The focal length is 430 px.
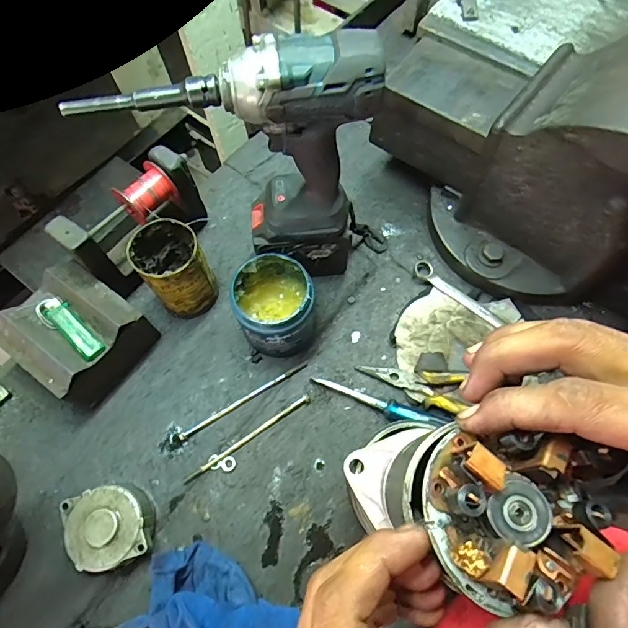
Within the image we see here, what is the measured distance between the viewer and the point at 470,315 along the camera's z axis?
53.7 centimetres

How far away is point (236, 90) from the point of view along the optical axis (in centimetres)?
33.0

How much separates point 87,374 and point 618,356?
0.47 m

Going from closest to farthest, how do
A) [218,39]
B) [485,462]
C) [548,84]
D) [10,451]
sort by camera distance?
[485,462]
[548,84]
[10,451]
[218,39]

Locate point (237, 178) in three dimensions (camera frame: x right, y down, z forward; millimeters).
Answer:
(-115, -205, 646)

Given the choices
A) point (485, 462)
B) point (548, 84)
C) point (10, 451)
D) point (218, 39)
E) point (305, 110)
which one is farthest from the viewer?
point (218, 39)

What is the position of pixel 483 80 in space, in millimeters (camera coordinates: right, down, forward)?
(199, -273, 502)

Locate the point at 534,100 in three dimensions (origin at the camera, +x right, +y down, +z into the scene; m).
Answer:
(0.223, -0.216, 0.433)

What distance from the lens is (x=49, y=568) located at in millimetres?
444

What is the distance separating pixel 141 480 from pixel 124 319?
0.598ft

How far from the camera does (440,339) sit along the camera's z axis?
52.6 cm

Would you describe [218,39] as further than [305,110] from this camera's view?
Yes

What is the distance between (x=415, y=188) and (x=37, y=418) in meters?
0.58

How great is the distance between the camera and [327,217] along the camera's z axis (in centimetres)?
46.8

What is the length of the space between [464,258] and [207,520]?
43.4cm

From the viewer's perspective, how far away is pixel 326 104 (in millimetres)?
333

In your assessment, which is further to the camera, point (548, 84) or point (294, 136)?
point (548, 84)

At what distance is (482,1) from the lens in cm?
74.7

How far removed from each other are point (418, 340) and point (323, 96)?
309 mm

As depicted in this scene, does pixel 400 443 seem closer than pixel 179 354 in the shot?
Yes

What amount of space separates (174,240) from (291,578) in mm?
400

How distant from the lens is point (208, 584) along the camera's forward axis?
44.0 cm

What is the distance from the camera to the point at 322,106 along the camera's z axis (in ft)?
1.10
